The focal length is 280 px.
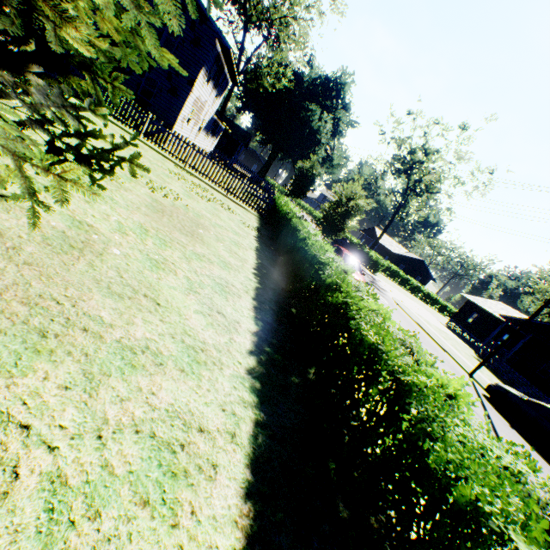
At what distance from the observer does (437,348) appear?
55.9 feet

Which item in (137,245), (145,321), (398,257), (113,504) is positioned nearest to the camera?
(113,504)

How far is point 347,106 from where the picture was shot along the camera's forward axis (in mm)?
56875

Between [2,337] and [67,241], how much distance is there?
222 centimetres

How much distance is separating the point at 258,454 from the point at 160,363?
1600 mm

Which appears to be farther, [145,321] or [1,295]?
[145,321]

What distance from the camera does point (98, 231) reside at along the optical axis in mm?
5184

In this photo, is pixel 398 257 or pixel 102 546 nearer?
pixel 102 546

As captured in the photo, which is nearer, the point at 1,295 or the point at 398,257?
the point at 1,295

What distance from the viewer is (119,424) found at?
2.58 metres

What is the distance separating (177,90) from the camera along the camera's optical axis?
19.8 meters

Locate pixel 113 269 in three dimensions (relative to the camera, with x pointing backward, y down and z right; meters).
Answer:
(-4.48, -0.09, -2.64)

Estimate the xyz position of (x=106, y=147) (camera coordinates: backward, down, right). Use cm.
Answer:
(-1070, -497, -654)

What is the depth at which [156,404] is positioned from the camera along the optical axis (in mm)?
2959

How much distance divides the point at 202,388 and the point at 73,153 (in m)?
3.56

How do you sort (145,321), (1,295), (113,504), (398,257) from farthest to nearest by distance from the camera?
(398,257) → (145,321) → (1,295) → (113,504)

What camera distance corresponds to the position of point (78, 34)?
83.6 inches

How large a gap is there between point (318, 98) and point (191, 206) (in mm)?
57597

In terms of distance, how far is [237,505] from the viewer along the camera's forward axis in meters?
2.58

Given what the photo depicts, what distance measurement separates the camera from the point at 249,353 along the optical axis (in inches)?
187

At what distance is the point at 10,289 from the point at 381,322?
15.9 ft

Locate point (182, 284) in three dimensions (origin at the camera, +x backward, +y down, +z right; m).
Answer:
(-5.39, 0.18, -1.81)

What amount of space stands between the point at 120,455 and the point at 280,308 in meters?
5.19
